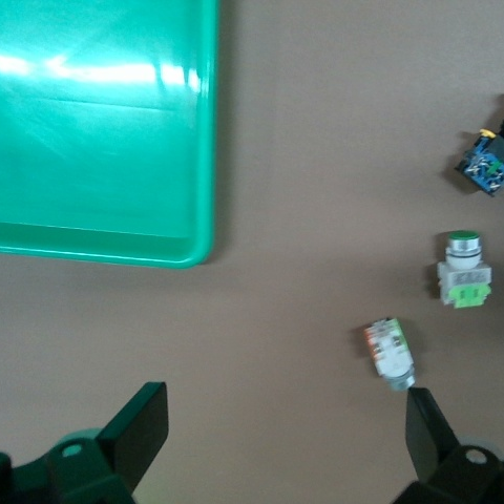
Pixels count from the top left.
[INFO] fingertip plane to the green tray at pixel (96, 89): 174 mm
[INFO] lateral correction for the green tray: Left
